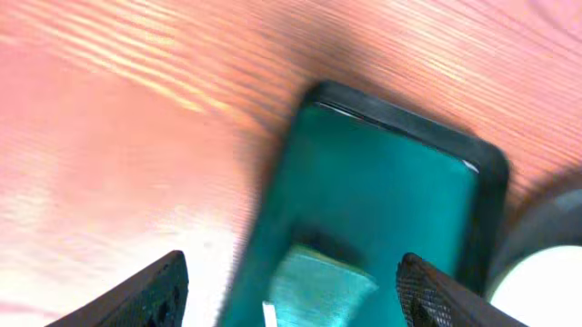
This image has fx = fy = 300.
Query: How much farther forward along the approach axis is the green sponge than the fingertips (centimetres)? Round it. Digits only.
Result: 8
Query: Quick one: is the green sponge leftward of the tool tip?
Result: No.
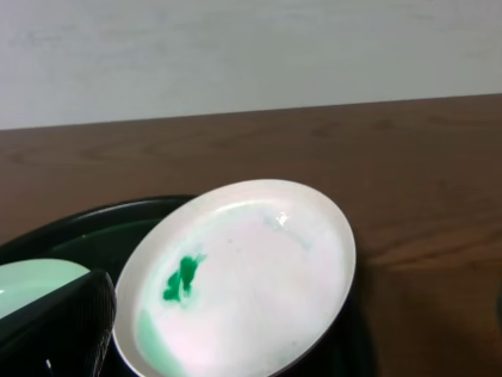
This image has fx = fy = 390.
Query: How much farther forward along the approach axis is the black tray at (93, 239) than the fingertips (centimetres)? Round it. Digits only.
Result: 24
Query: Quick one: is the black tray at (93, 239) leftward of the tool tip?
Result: Yes.
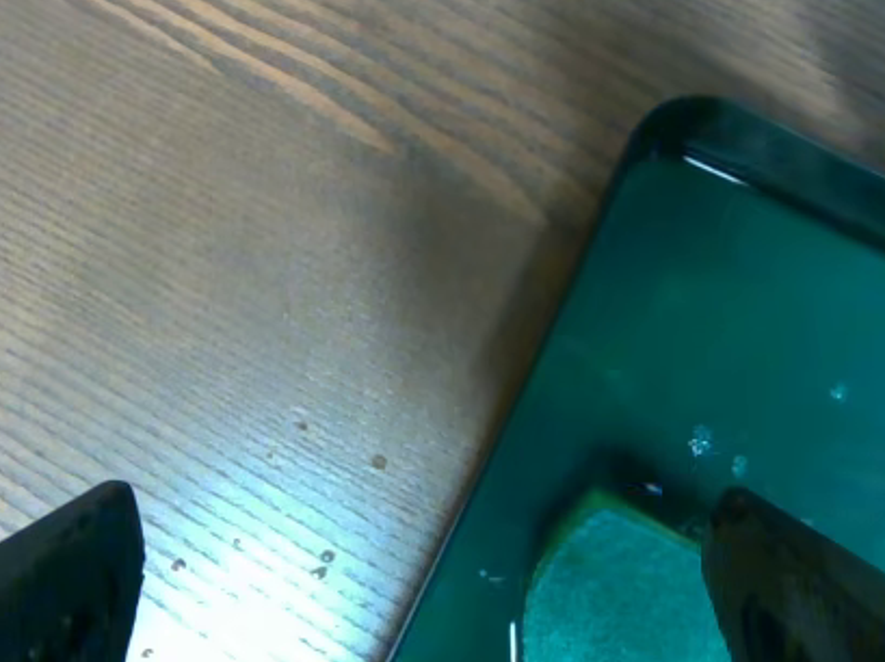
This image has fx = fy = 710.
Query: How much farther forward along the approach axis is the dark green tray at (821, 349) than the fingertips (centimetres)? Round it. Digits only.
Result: 14
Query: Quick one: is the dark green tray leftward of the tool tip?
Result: No.
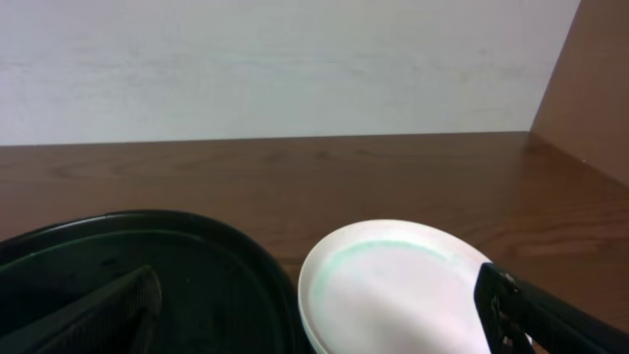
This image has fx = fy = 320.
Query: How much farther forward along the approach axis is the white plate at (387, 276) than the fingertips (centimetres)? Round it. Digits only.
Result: 18
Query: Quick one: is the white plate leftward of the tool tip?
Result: No.
